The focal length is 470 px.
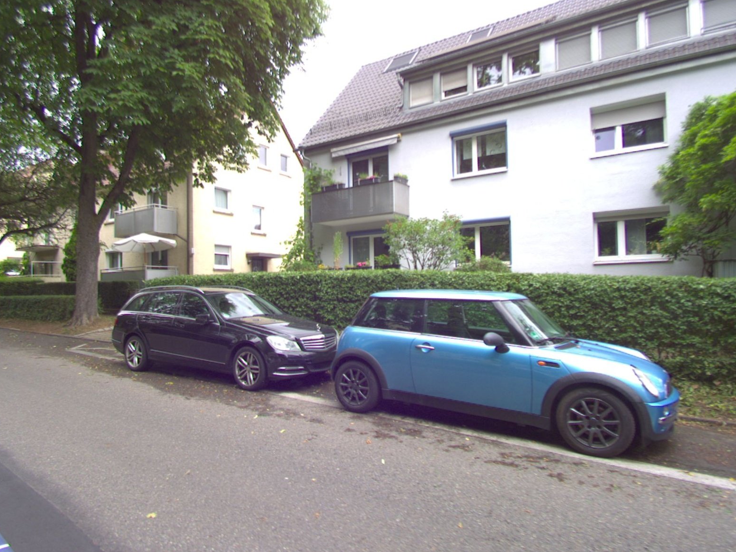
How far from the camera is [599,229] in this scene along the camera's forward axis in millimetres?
13717

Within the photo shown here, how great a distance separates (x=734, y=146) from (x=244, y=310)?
990cm

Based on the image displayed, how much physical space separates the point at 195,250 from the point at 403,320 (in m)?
18.5

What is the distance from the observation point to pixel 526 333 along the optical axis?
4.61m

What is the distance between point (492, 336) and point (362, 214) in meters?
11.7

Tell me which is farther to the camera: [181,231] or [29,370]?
[181,231]

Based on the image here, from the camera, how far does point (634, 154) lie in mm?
13021

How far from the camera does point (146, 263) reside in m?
21.8

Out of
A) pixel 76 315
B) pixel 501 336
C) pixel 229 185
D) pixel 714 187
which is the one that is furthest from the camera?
pixel 229 185

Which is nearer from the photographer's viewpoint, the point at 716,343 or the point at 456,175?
the point at 716,343

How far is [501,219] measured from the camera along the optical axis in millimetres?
14628

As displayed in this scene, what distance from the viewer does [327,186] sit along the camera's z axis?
16767mm

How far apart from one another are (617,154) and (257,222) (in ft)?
66.1

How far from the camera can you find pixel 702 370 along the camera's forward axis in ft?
20.6

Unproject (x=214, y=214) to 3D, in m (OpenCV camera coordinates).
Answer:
(-7.83, -3.06, 23.55)

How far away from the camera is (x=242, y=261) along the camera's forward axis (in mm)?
25092

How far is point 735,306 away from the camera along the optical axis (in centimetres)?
604

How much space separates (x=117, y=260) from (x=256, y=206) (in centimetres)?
991

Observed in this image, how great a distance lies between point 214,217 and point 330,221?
9.48m

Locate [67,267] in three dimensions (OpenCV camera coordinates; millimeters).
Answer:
(-17577, -477, 26442)

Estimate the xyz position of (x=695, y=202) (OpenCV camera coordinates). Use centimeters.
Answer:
(749, -164, 1141)

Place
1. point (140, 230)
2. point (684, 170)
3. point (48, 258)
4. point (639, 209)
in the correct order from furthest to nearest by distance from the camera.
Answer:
point (48, 258) → point (140, 230) → point (639, 209) → point (684, 170)
